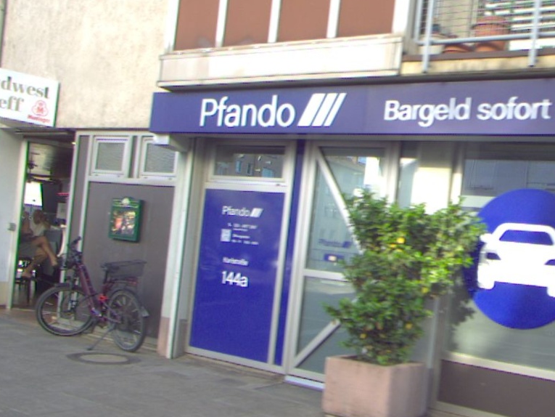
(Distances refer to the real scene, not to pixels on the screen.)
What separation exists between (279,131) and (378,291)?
6.83 ft

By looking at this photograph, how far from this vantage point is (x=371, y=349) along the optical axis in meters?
6.09

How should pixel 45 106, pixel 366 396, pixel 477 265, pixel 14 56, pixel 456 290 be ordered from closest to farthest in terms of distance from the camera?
pixel 366 396 < pixel 477 265 < pixel 456 290 < pixel 45 106 < pixel 14 56

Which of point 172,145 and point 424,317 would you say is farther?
point 172,145

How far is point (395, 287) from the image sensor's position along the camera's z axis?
19.0ft

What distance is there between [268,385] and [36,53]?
613 cm

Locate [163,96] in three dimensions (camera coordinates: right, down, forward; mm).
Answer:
(-1217, -1162, 8408)

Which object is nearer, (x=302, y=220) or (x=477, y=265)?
(x=477, y=265)

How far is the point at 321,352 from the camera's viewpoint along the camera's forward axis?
732 centimetres

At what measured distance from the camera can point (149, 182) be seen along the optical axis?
9.23 meters

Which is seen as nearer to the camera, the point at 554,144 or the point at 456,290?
the point at 554,144

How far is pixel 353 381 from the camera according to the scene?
5.90 metres

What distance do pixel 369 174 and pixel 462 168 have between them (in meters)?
1.01

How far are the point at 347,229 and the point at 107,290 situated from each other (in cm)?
359

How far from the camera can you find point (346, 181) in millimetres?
7381

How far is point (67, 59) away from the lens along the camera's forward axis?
10.4m

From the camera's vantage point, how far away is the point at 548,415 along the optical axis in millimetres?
5684

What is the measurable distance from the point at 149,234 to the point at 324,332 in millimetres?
2945

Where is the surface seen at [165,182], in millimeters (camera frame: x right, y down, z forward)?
(-1314, -281, 9023)

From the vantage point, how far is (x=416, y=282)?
633cm

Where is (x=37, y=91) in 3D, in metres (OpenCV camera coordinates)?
(-3.11, -1.45, 10.32)

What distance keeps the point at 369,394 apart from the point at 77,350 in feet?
13.7

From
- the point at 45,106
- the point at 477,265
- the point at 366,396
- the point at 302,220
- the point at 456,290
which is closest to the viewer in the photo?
the point at 366,396
